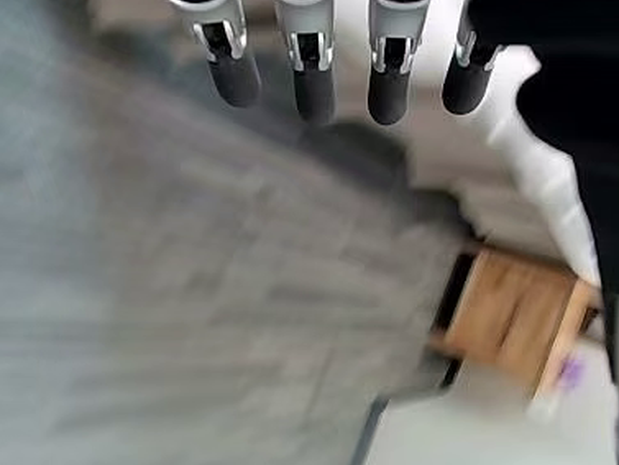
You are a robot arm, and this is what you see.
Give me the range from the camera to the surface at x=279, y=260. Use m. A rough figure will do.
about 1.01 m
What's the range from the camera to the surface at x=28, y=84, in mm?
about 603 mm
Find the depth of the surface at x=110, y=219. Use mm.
about 732 mm
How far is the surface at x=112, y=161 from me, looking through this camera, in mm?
about 704 mm
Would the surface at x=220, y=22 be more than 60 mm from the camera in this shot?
yes
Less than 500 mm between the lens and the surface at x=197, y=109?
no
